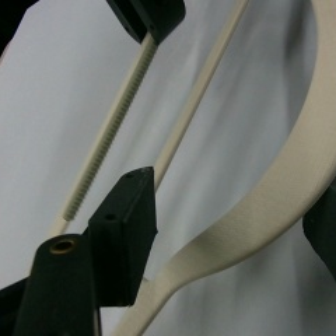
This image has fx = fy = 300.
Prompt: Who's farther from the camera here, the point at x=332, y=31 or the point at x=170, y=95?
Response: point at x=170, y=95

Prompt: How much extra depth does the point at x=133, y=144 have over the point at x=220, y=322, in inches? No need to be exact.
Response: 3

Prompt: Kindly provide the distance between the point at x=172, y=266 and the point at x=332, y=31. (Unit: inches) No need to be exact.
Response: 4

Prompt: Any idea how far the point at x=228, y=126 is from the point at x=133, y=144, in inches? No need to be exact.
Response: 3

